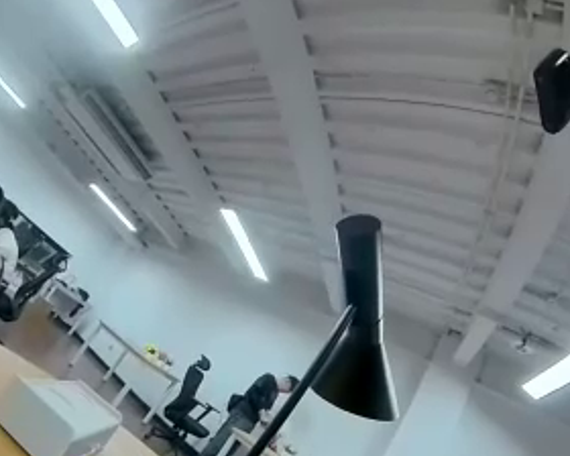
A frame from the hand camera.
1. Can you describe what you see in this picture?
A tilted view shows a lamp with a cone-shaped shade in front, a beamed ceiling with bright strip lights above, and a person leaning over a table near an empty swivel chair.
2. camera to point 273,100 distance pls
About 247 cm
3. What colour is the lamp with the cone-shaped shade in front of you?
Black
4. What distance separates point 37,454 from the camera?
About 26 cm
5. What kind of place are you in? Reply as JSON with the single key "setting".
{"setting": "indoor office or workspace"}
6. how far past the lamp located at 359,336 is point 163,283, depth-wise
About 428 cm
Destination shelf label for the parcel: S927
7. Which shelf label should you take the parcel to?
The parcel should go to the shelf labelled S927.
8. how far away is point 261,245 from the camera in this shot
About 439 cm
